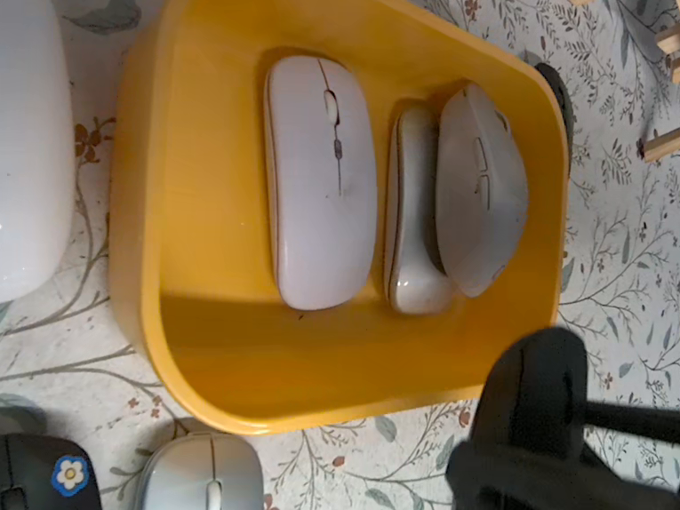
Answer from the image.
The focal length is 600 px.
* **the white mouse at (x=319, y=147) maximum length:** 10.8 cm
